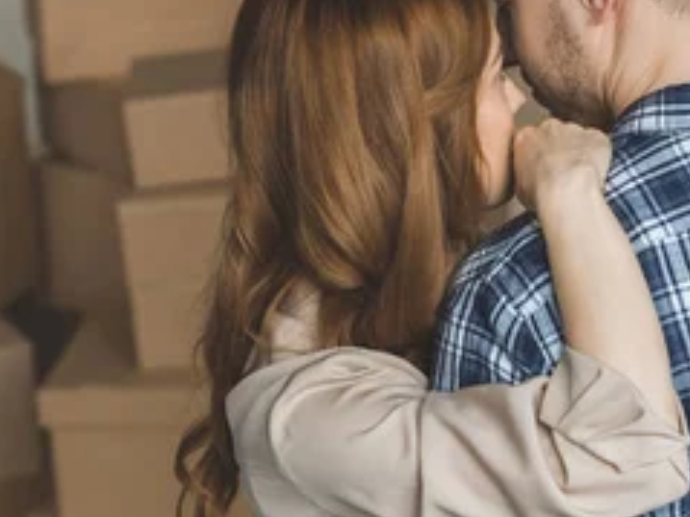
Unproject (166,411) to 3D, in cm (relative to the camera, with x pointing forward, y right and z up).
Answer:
(306, -25, -22)

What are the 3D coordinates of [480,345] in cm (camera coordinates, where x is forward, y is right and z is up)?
(128, 8, -5)

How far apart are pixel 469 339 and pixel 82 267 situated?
2308 millimetres

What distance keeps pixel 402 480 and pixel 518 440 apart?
0.09 metres

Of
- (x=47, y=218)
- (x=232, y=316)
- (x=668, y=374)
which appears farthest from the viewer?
(x=47, y=218)

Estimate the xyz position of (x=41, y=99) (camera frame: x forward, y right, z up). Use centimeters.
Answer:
(344, -48, 25)

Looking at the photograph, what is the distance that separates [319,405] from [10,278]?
2190 mm

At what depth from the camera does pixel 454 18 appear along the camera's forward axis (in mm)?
1353

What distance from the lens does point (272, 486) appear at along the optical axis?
4.62ft

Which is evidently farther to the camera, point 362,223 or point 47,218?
point 47,218

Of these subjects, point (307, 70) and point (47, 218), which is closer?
point (307, 70)

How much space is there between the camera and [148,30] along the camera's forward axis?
10.7 ft

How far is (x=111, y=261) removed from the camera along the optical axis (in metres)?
3.50

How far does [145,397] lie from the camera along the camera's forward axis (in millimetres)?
3055

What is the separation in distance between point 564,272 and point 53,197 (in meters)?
2.34

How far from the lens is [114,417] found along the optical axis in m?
3.07

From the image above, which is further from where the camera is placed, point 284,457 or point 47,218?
point 47,218

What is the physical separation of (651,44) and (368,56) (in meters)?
0.18

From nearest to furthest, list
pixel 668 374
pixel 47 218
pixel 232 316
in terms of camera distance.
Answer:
pixel 668 374 < pixel 232 316 < pixel 47 218

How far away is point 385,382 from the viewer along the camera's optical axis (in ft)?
4.47

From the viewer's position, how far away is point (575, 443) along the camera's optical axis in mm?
1221

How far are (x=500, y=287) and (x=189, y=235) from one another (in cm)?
179

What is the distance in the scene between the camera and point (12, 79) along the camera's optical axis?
11.4 feet
